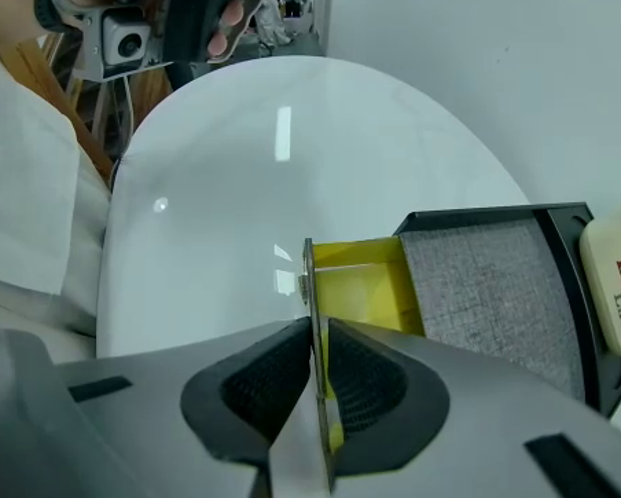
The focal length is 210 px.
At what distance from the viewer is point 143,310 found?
0.529 ft

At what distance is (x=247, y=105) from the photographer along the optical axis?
26.8cm

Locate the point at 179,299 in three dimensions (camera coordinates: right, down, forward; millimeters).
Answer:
(-115, 46, 167)

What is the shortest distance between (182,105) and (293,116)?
20.0 centimetres

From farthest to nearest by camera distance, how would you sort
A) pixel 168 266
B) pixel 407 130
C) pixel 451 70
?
1. pixel 451 70
2. pixel 407 130
3. pixel 168 266

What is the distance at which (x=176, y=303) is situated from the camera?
0.17 metres

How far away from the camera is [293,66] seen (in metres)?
0.33

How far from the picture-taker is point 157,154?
228mm

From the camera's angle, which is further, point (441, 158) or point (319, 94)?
point (319, 94)

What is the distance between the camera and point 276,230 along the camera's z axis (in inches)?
7.61

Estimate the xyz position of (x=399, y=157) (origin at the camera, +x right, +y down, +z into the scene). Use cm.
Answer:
(11.3, -11.5, 23.4)

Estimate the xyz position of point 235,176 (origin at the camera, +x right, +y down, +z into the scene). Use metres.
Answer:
(-0.084, -0.079, 0.216)

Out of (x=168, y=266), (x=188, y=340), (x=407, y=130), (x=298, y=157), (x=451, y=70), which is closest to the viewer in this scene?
(x=188, y=340)

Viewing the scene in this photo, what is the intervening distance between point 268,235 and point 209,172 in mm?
111

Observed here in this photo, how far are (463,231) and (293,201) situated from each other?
0.15 meters

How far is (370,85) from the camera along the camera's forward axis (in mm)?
308

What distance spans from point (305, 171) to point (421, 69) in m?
0.59

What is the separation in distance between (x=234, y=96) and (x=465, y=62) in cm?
49.1

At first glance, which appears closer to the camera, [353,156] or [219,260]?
[219,260]

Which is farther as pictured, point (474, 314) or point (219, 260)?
point (219, 260)

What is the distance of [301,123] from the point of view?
253mm

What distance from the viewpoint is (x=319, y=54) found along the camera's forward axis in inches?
77.64

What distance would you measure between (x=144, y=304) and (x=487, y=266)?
27.7 centimetres
